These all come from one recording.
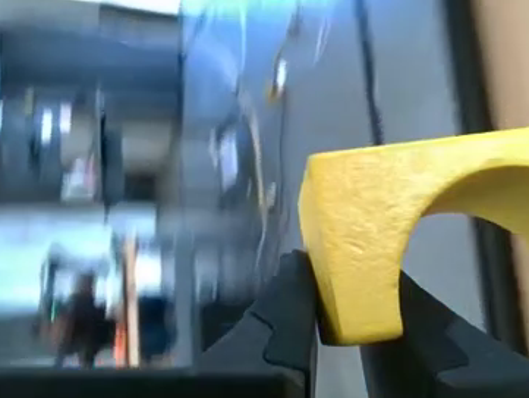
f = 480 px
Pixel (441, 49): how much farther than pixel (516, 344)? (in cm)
6.1 cm.
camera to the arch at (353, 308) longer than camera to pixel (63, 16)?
No.
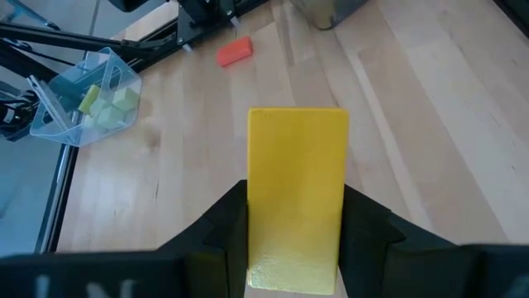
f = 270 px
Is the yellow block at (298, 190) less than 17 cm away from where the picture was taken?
Yes.
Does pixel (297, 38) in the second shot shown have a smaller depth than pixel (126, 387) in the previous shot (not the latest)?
No.
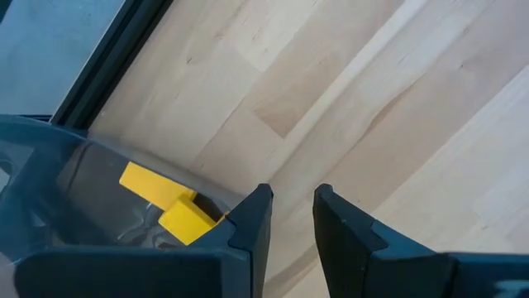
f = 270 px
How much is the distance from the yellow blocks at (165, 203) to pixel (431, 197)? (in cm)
21.1 cm.
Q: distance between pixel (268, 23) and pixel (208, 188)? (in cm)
14.5 cm.
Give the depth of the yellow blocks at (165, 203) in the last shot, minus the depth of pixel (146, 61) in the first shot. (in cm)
-309.3 cm.
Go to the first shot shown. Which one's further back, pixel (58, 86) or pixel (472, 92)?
Pixel (58, 86).
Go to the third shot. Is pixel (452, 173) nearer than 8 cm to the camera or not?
No.
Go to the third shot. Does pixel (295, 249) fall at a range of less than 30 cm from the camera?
Yes.
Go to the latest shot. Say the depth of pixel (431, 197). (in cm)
20.6 cm.
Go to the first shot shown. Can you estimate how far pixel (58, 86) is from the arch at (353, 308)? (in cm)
347.3 cm.
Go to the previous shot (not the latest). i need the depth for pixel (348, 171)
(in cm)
29.3 cm.
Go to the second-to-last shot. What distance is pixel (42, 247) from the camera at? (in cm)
47.3 cm.
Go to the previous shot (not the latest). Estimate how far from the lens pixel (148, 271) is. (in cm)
3.6 cm.
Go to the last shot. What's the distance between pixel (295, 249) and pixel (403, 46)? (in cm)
18.3 cm.
